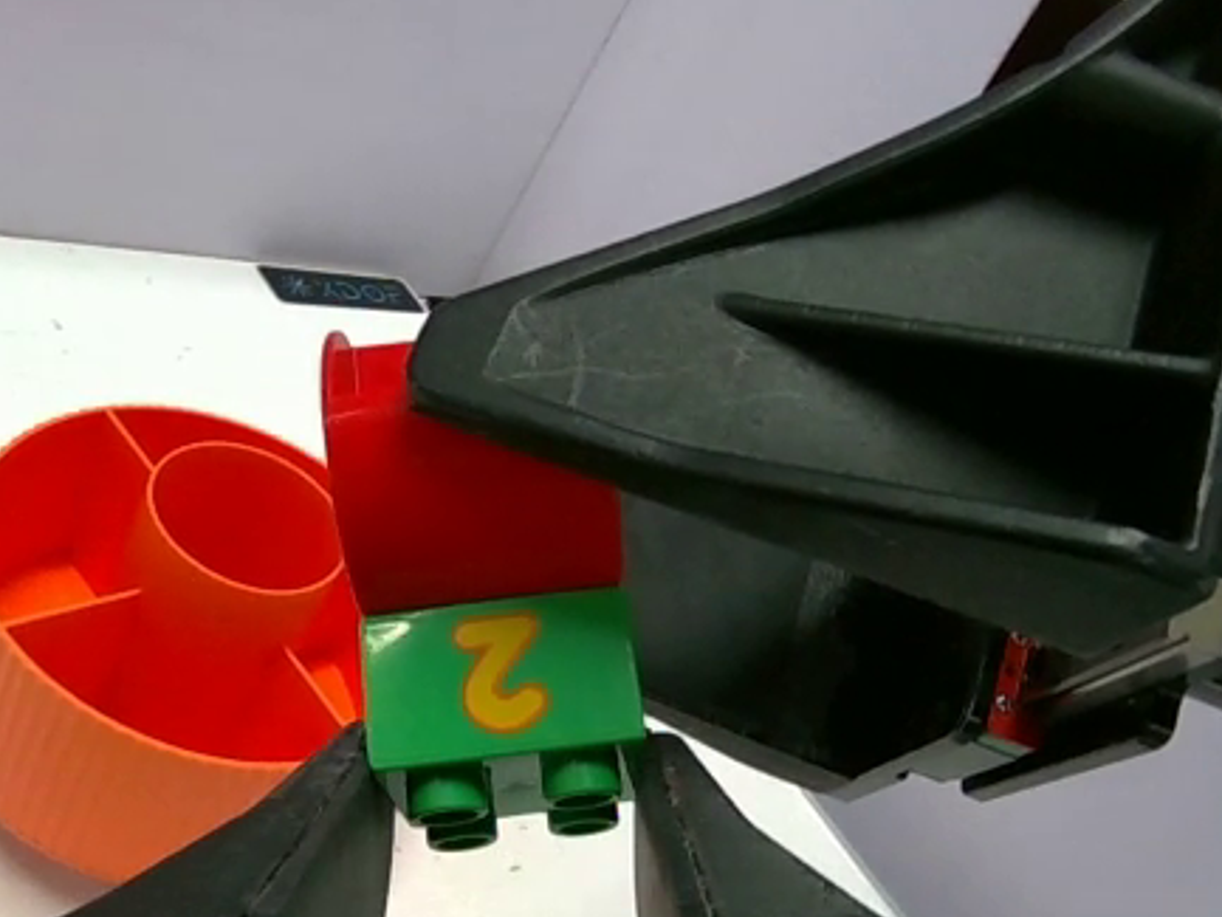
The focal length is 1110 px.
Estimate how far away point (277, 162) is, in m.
0.607
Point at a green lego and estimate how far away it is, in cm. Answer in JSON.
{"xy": [503, 701], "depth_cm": 12.5}
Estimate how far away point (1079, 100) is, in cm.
12.1
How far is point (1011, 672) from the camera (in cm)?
14.8
